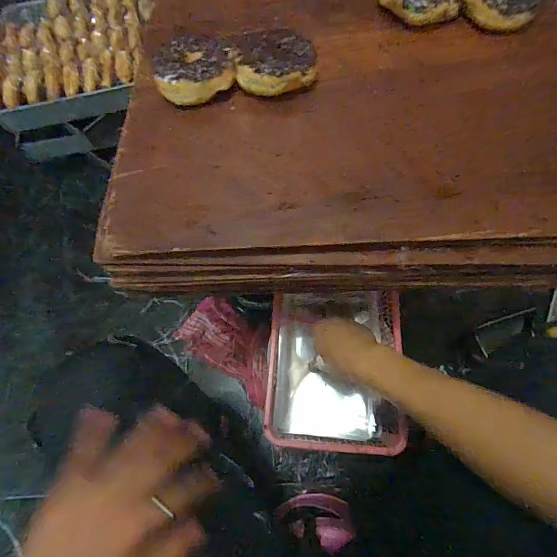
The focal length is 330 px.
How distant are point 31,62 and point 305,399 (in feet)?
3.175

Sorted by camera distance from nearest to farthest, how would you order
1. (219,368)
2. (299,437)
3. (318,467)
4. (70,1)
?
(299,437), (318,467), (219,368), (70,1)

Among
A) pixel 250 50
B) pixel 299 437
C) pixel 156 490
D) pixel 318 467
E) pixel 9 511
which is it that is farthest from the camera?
pixel 318 467

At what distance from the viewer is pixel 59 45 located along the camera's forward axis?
80.0 cm

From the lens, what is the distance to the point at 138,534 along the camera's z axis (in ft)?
1.005

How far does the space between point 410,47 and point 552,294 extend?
0.546 meters

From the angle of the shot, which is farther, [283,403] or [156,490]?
[283,403]

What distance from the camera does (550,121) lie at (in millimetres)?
362

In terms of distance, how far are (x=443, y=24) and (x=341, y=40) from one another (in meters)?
0.131

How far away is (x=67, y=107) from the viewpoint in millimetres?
809

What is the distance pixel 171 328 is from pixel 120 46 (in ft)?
2.250

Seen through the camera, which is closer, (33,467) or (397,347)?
(33,467)

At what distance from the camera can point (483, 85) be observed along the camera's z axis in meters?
0.395

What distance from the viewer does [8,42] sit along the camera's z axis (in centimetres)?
81.7

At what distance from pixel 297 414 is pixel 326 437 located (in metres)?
0.051

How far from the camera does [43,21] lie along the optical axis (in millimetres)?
843

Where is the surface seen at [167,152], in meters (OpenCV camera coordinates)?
(-0.137, -0.154, 0.406)

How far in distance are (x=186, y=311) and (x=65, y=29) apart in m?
0.770

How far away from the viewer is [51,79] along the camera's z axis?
2.516 ft

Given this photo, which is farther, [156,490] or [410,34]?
[410,34]

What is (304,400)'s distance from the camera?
0.505 metres

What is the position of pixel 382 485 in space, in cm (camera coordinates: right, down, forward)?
(19.3, 38.3, 61.1)

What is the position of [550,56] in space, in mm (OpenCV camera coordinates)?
(333, -272, 404)
